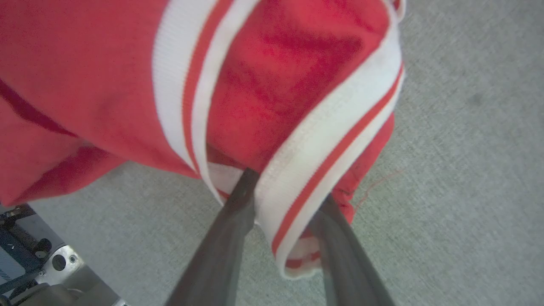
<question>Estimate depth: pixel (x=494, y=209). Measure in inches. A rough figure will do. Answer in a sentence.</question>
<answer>From where the picture was taken, pixel (x=494, y=209) is about 4 inches away.</answer>
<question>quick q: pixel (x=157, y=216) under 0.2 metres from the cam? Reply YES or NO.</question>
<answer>YES</answer>
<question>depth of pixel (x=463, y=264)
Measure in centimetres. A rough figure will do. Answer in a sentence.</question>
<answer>Measured from the camera, pixel (x=463, y=264) is 10 centimetres away.</answer>
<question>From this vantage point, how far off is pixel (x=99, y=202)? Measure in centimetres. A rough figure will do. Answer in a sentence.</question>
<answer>Pixel (x=99, y=202) has a depth from the camera of 10 centimetres.</answer>
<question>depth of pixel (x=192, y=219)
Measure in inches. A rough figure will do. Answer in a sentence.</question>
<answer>The range from the camera to pixel (x=192, y=219) is 4 inches.</answer>
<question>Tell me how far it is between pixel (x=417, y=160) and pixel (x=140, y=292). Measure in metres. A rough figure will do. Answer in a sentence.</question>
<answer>As the crow flies, pixel (x=417, y=160) to pixel (x=140, y=292) is 0.15 metres.</answer>
